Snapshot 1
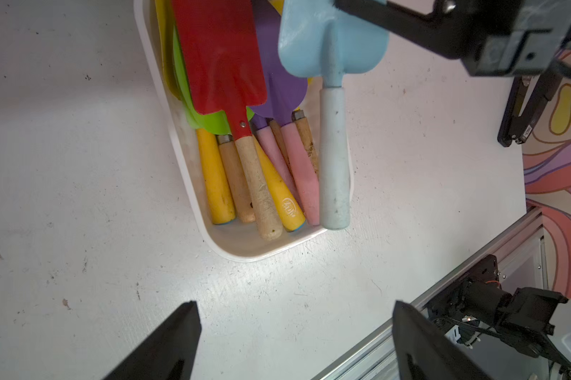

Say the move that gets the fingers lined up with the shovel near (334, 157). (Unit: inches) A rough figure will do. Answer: right by 1 in, up by 1 in
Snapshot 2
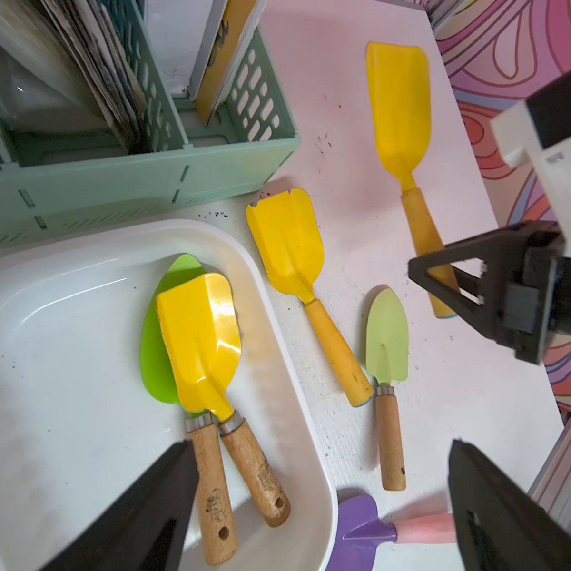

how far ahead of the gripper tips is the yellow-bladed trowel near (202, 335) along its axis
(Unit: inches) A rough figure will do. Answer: 5 in
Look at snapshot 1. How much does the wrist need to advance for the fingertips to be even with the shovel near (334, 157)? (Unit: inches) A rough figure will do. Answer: 4 in
